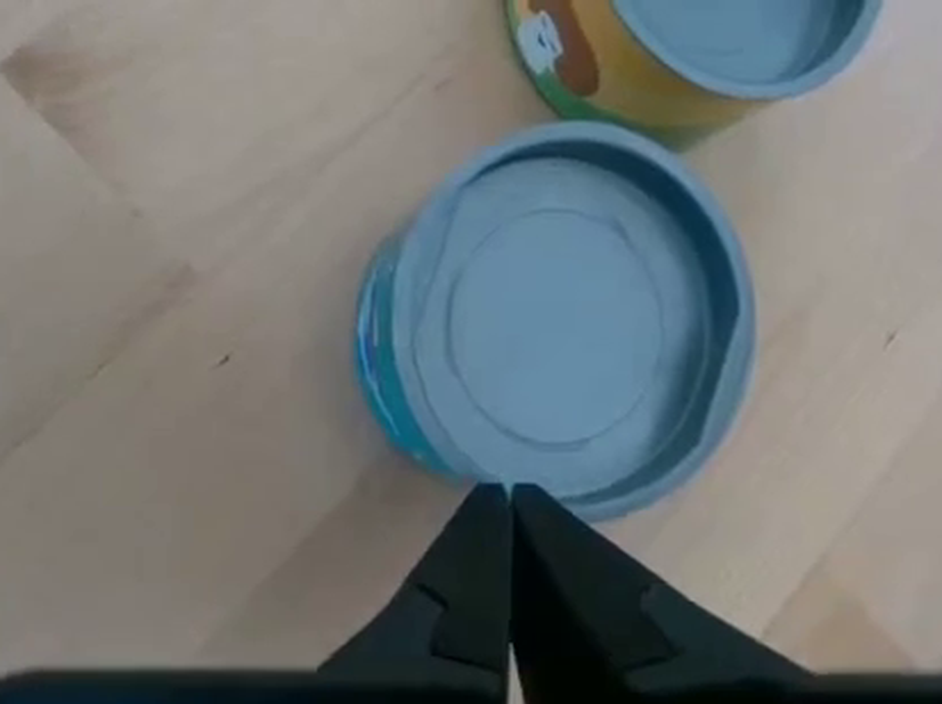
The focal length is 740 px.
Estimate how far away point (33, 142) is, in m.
0.123
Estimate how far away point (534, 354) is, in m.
0.114
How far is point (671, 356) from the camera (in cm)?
11.9
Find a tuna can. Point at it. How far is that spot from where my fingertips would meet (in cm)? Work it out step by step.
Where the fingertips would meet: at (495, 530), depth ~ 10.9 cm
Tuna can: at (662, 67), depth ~ 12.2 cm
Forward = object depth - fingertip depth = 12.2 - 10.9 = 1.3 cm
Right of the fingertips ~ 2.9 cm
Down from the fingertips ~ -7.5 cm
Total distance = sqrt(forward**2 + right**2 + down**2) = sqrt(1.3**2 + 2.9**2 + (-7.5)**2) = 8.1 cm
